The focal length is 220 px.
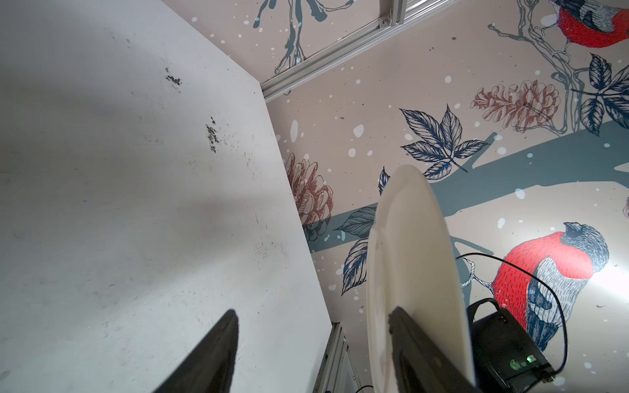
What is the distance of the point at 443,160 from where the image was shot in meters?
0.57

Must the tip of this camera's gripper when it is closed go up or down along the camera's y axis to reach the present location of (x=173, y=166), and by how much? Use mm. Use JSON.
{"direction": "up", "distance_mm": 82}

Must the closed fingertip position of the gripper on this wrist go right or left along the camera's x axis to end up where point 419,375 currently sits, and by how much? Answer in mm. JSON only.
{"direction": "right", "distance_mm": 34}

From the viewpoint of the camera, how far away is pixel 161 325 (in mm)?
219

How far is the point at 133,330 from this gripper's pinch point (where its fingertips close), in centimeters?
20.0

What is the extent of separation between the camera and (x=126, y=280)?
0.666 ft

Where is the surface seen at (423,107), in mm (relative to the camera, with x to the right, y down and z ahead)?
(292, -208, 586)

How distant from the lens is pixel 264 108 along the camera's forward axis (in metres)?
0.63

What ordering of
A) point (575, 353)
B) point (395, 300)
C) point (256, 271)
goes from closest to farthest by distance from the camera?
point (395, 300), point (256, 271), point (575, 353)

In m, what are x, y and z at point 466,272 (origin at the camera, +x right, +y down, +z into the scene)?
(0.395, 0.195, 0.572)

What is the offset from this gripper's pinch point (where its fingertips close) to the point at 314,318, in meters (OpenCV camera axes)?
(0.005, 0.237, 0.443)

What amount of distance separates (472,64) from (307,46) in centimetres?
42.4

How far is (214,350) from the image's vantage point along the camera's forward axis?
0.235 ft

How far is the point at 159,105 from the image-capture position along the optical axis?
295mm

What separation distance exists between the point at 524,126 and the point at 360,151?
1.252ft

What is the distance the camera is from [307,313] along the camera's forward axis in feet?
1.67

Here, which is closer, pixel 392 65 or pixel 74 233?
pixel 74 233

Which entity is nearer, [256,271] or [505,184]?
[256,271]

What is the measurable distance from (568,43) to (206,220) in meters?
0.82

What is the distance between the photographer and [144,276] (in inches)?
8.57

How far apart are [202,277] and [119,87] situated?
229mm

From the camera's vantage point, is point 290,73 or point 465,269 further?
point 290,73

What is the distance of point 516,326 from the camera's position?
0.26m

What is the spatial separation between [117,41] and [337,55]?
52.7 centimetres

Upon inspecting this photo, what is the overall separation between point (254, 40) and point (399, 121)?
0.42 metres

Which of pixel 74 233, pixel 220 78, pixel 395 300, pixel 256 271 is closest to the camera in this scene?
pixel 395 300

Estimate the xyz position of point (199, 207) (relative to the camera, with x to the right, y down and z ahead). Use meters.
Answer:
(-0.158, 0.021, 0.308)
